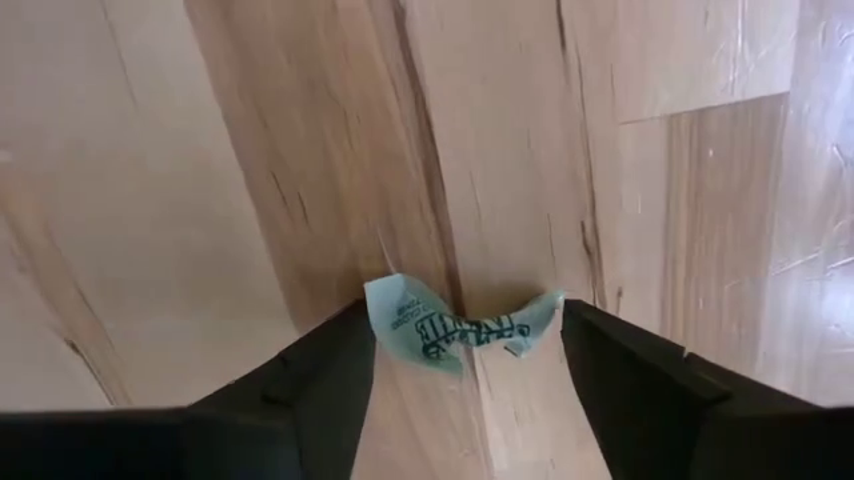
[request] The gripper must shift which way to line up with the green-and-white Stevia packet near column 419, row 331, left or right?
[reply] Left
